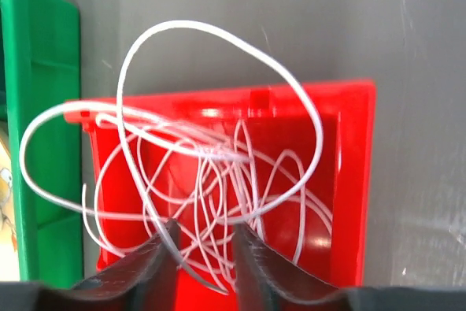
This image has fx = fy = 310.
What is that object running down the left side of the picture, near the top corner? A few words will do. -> A green plastic bin
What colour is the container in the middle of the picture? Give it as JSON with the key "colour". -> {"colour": "red"}
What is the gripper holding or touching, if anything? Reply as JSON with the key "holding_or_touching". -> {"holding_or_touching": "white cord"}
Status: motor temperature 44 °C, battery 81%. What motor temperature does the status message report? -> The motor temperature is 44 °C.
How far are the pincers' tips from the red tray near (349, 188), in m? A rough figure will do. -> 0.07 m
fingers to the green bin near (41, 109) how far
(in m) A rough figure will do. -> 0.16 m
